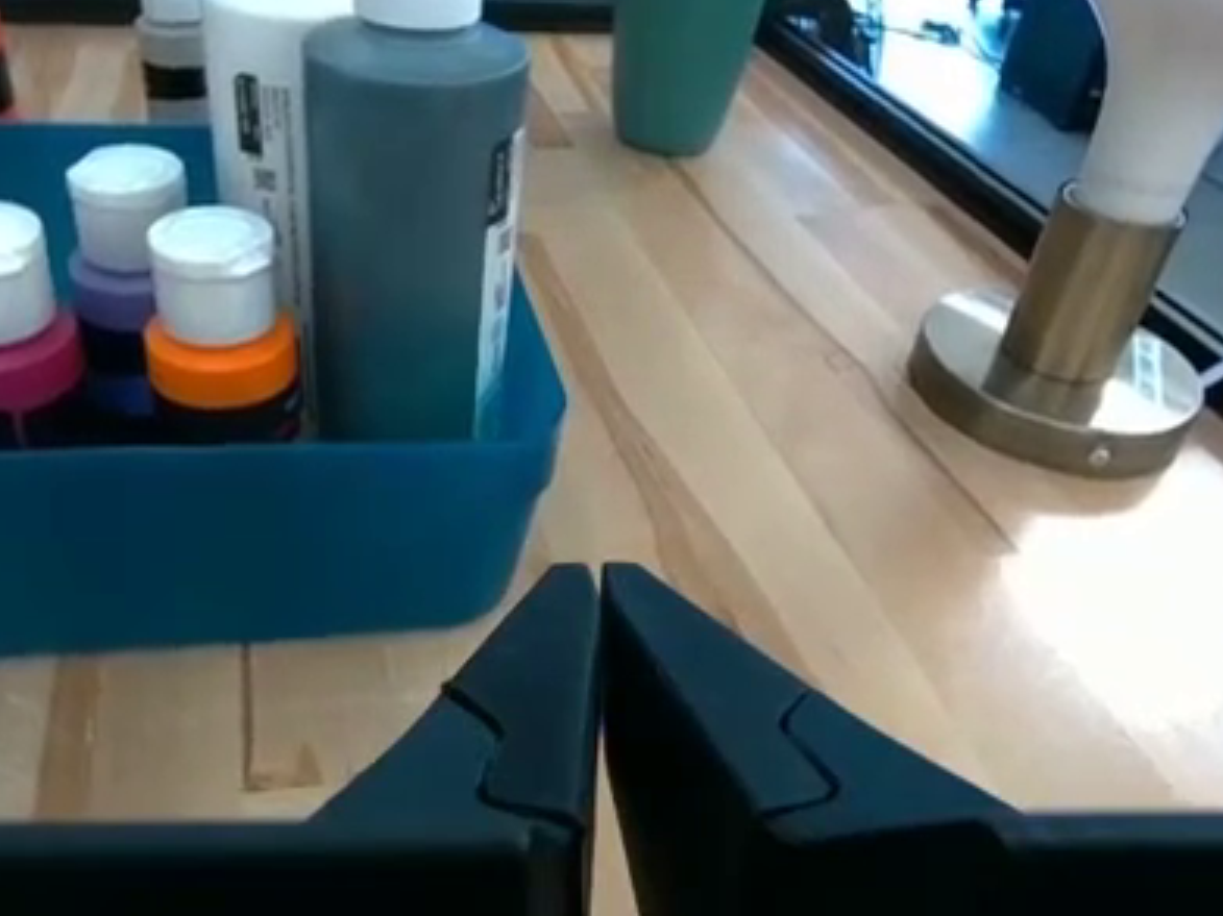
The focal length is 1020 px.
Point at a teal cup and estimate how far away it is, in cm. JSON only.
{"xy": [699, 23], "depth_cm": 49.8}
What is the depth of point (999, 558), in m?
0.309
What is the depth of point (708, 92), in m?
0.526
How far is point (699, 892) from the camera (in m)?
0.071
